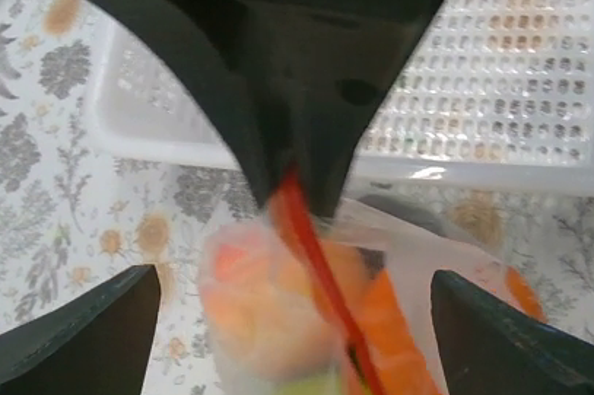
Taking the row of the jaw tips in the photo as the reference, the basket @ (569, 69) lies above it.
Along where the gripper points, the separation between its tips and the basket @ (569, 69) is 23.3 centimeters.
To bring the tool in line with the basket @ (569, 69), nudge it right.
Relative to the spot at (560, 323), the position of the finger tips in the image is higher.
